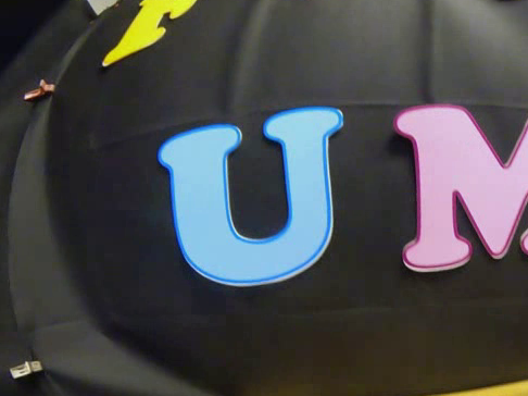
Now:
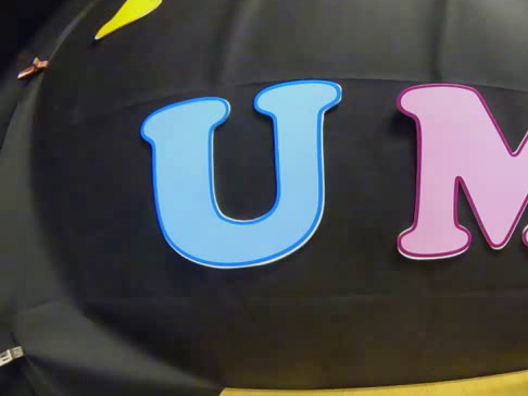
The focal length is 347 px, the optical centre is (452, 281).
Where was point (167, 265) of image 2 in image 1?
[187, 285]
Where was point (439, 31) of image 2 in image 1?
[427, 54]
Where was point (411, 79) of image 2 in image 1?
[405, 103]
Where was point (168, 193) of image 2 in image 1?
[187, 215]
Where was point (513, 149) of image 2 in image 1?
[504, 162]
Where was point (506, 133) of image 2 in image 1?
[497, 147]
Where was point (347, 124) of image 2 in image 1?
[349, 147]
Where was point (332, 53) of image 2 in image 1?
[332, 81]
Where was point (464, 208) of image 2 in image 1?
[463, 220]
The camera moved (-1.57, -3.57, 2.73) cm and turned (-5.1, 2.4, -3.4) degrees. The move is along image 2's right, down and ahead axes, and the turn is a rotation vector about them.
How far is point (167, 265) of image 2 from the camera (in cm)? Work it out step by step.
Match in image 1: (187, 285)
Lens distortion: too large to triangulate
Depth by eye ≈ 42.9 cm
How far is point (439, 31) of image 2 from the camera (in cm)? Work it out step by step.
Match in image 1: (427, 54)
Lens distortion: too large to triangulate
Depth by eye ≈ 41.4 cm
